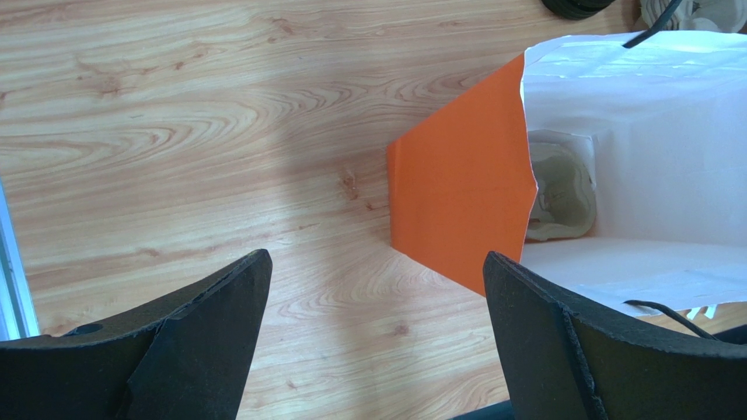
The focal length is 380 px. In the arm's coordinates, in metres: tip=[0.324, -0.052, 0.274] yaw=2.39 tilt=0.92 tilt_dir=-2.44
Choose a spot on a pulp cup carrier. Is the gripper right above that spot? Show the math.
Pulp cup carrier: at (561, 188)
Going straight down, the gripper lands at: (339, 239)
Offset right in the image ≈ 0.243 m
Offset up in the image ≈ 0.059 m
Image right, in the arm's axes = (cos(yaw), sin(yaw)) = (cos(2.39), sin(2.39)) = (-0.731, 0.683)
Image up, in the arm's axes = (-sin(yaw), cos(yaw)) = (-0.683, -0.731)
Move = offset right · image right + offset up · image up = 0.243 · (-0.731, 0.683) + 0.059 · (-0.683, -0.731) = (-0.218, 0.123) m
Goal = tip + move = (0.324, -0.052) + (-0.218, 0.123) = (0.106, 0.071) m
Length of the move = √((-0.218)² + 0.123²) = 0.250 m
Lined up (within 0.02 m)? 0.250 ≥ 0.02, so no
